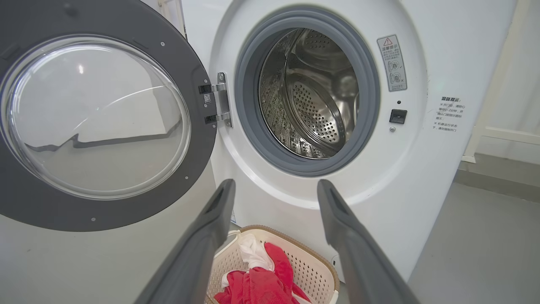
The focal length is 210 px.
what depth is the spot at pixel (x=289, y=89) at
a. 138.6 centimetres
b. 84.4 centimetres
b
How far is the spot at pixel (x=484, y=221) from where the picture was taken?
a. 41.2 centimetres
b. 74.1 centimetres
b
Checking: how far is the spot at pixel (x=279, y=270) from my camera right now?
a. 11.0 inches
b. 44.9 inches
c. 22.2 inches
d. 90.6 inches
c
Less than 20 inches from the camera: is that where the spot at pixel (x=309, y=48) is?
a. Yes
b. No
b
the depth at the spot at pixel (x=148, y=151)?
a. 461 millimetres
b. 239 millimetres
a
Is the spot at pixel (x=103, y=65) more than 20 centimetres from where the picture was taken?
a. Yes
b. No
a
